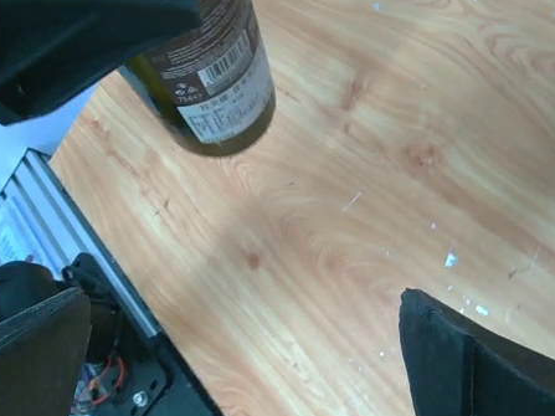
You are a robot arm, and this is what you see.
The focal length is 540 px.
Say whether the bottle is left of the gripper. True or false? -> true
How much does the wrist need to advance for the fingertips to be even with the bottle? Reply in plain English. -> 13cm along the approach axis.
